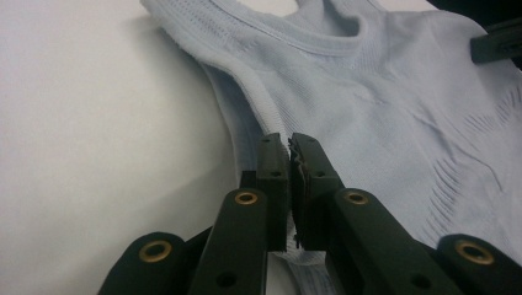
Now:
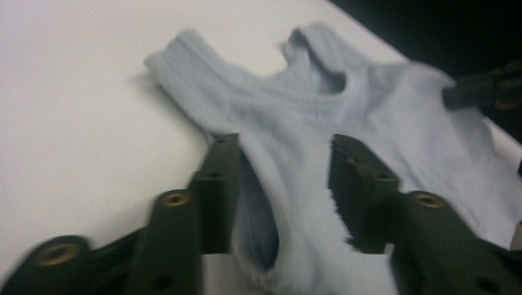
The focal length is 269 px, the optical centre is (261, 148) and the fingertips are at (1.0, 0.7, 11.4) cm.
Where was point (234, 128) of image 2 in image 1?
[233, 59]
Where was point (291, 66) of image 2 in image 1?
[301, 9]
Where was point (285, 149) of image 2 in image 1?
[290, 91]
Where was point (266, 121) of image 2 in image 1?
[271, 58]
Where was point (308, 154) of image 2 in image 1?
[318, 98]
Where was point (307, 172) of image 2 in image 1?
[316, 119]
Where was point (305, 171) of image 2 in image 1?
[314, 117]
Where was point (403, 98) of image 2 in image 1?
[424, 48]
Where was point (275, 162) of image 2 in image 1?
[277, 103]
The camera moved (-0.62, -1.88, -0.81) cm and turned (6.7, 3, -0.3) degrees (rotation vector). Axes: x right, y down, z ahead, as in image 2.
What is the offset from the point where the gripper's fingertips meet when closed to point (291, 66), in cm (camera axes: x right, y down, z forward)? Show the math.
In image 1: (301, 9)
Lens distortion: small, but the parallax is too slight for a reliable depth
Depth by eye ≈ 29.3 cm
Right of the camera = (x − centre x) × depth / focal length = (291 − 261) × 29.3 / 269 = 3.3 cm
Down from the camera = (y − centre y) × depth / focal length = (66 − 148) × 29.3 / 269 = -8.9 cm
From the fingertips = (right, down, depth) − fingertips = (3.3, -8.9, 29.3) − (1.0, 0.7, 11.4) = (2.3, -9.6, 17.9) cm
If I closed now, would that point be between the fingertips? no
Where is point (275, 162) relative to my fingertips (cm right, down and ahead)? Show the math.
In image 1: (277, 103)
Lens distortion: small
Corrected for the turn = (277, 103) rotated by (-6.7, -3, 0.3) degrees = (263, 135)
Shift in y = 135 − 162 = -27 px
Pixels from centre = 135 − 148 = -13 px
Depth = (focal length × move down − pixels from centre × move ahead) / shift = (269 × (-1.88) − (-13) × (-0.81)) / (-27) = (-505.72 − 10.53) / (-27) = -516.25 / (-27) = 19.1 cm
Right of the camera = (x − centre x) × depth / focal length = (275 − 261) × 19.1 / 269 = 1.0 cm
Down from the camera = (y − centre y) × depth / focal length = (162 − 148) × 19.1 / 269 = 1.0 cm
From the fingertips = (right, down, depth) − fingertips = (1.0, 1.0, 19.1) − (1.0, 0.7, 11.4) = (0.0, 0.3, 7.7) cm
If I closed now, would that point be between the fingertips? no
